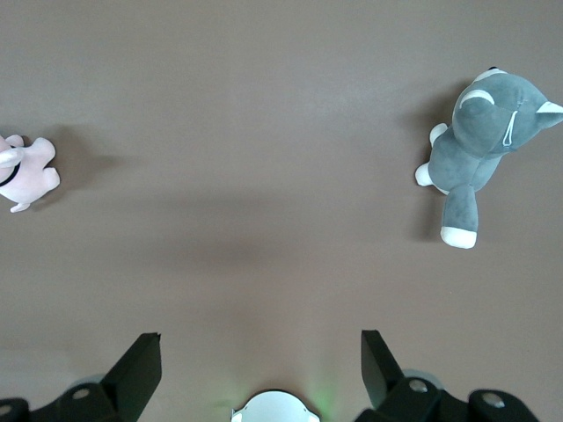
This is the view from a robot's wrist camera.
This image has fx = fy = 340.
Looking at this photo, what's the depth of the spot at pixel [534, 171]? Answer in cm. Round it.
61 cm
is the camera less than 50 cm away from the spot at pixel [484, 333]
no
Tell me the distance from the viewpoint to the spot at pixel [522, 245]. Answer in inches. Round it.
25 in
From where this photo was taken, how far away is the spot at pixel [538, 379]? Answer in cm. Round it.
70 cm
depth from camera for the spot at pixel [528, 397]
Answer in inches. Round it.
28 in
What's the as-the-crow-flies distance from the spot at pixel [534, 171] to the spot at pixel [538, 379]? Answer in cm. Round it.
44 cm
